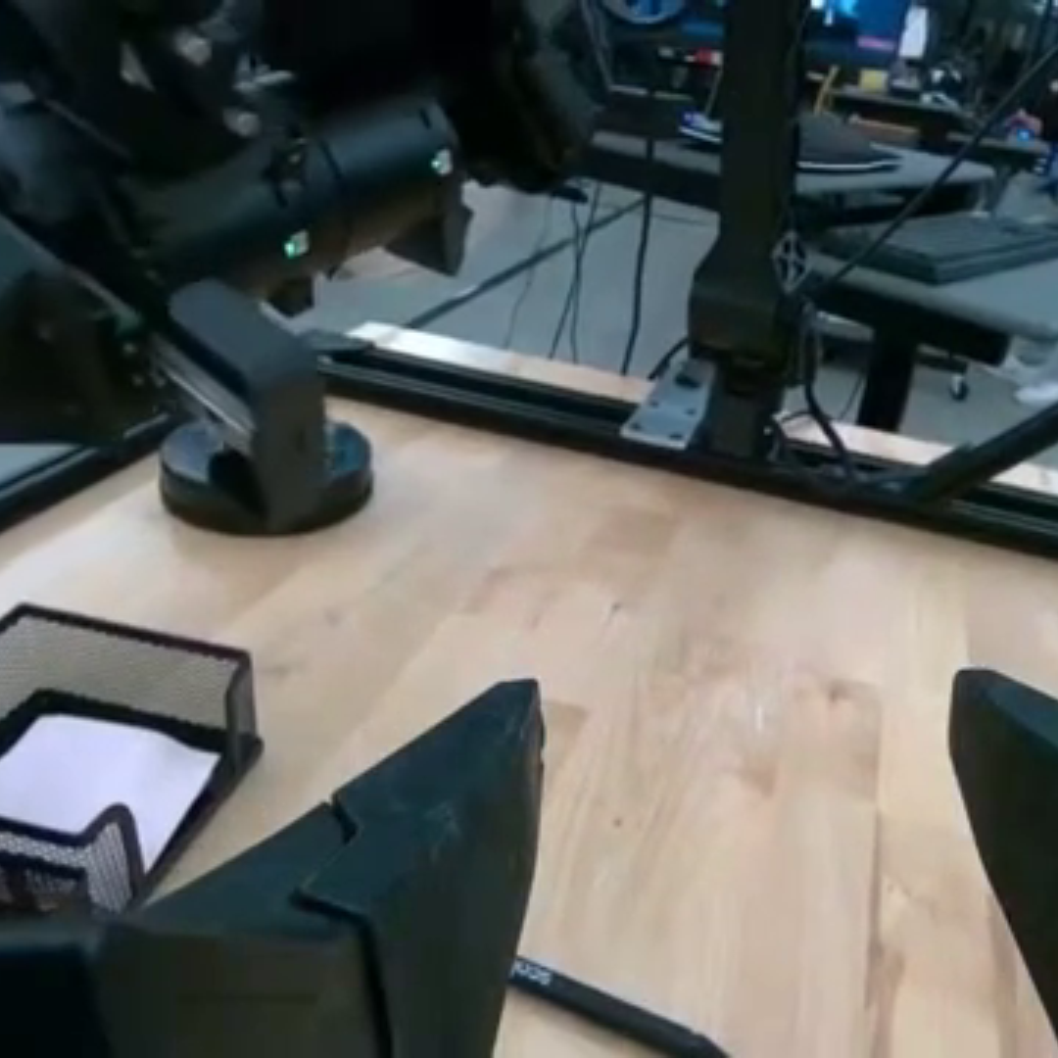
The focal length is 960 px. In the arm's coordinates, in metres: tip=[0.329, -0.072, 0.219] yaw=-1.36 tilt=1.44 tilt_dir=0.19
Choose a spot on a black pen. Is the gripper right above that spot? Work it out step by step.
Black pen: at (551, 985)
Going straight down, the gripper lands: below the image
Error right in the image ≈ -0.009 m
Error up in the image ≈ 0.128 m
Image right, in the arm's axes = (cos(yaw), sin(yaw)) = (cos(-1.36), sin(-1.36)) = (0.209, -0.978)
Image up, in the arm's axes = (-sin(yaw), cos(yaw)) = (0.978, 0.209)
Move = error right * image right + error up * image up = -0.009 * (0.209, -0.978) + 0.128 * (0.978, 0.209) = (0.123, 0.036) m
Goal = tip + move = (0.329, -0.072) + (0.123, 0.036) = (0.452, -0.036) m
Length of the move = sqrt(0.123^2 + 0.036^2) = 0.128 m
Lined up (within 0.02 m)? 0.128 >= 0.02, so no
